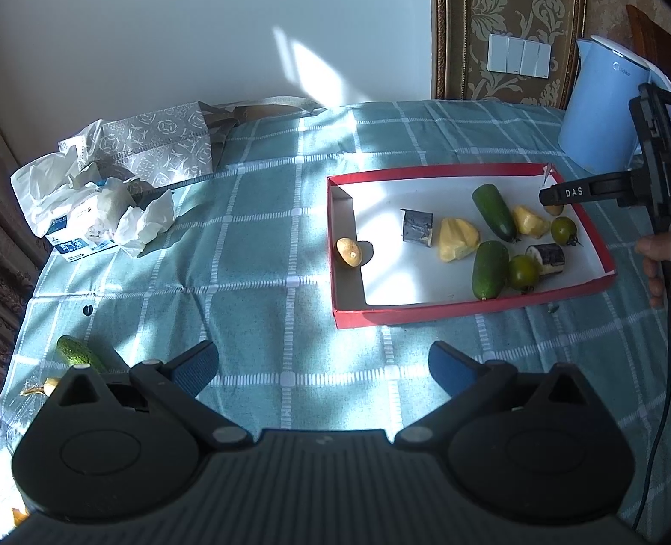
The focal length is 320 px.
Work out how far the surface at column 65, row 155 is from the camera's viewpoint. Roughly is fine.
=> about 33 cm
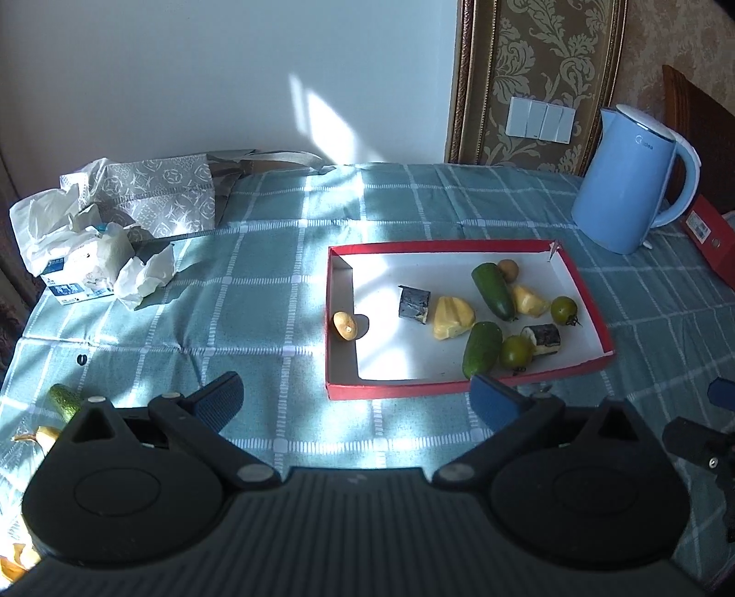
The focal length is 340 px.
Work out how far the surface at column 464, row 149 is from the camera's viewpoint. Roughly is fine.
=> about 64 cm
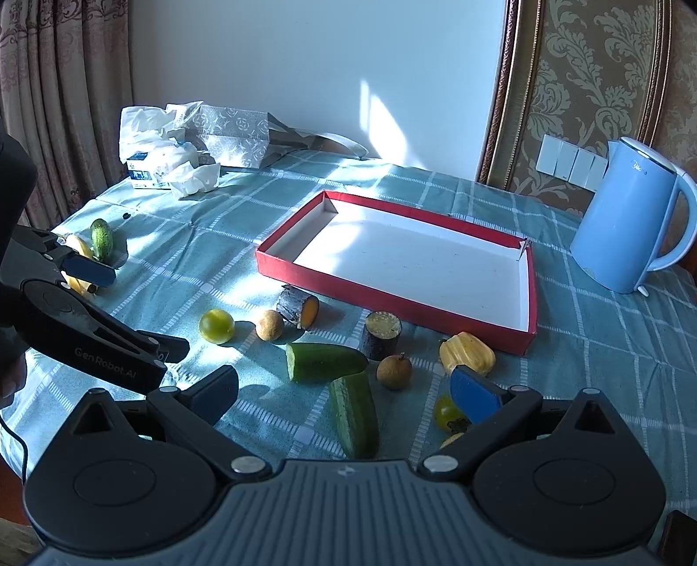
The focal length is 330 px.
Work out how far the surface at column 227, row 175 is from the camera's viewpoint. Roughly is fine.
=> about 60 cm
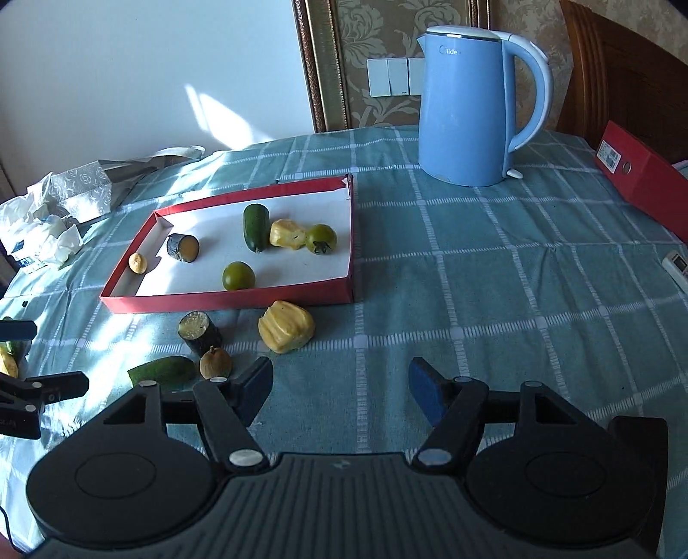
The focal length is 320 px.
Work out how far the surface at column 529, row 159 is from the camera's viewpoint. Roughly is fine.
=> about 47 cm
